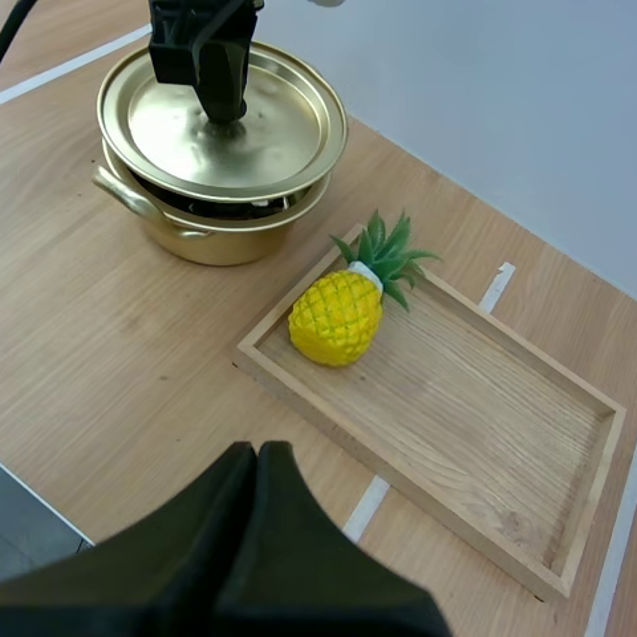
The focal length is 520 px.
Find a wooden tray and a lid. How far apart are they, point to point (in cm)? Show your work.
Wooden tray: at (498, 441), depth ~ 37.6 cm
Lid: at (271, 153), depth ~ 35.7 cm
Difference across the image ~ 26.2 cm
Depth difference = 37.6 - 35.7 = 1.9 cm
Total distance = sqrt(difference across the image**2 + depth difference**2) = sqrt(26.2**2 + 1.9**2) = 26.3 cm
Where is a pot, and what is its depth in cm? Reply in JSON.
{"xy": [201, 239], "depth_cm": 35.8}
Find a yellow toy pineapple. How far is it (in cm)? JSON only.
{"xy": [333, 321], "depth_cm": 33.0}
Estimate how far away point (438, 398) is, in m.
0.383
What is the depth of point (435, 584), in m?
0.322
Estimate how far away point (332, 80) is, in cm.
53.1
